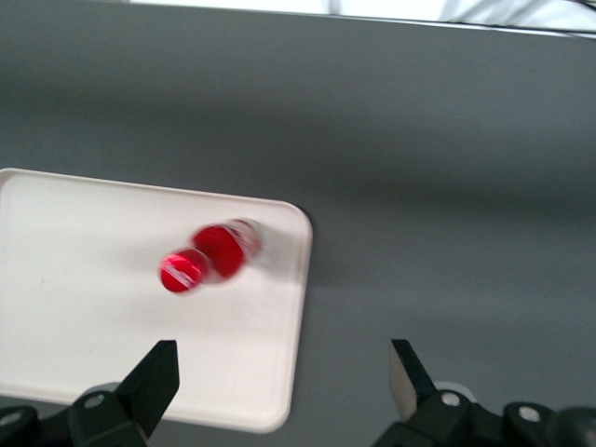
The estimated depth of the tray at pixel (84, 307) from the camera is 410 millimeters.
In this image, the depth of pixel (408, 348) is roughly 128 millimeters.
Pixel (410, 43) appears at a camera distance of 384 millimeters.
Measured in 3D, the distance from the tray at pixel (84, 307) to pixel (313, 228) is 279 millimeters.
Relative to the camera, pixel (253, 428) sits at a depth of 411 millimeters.
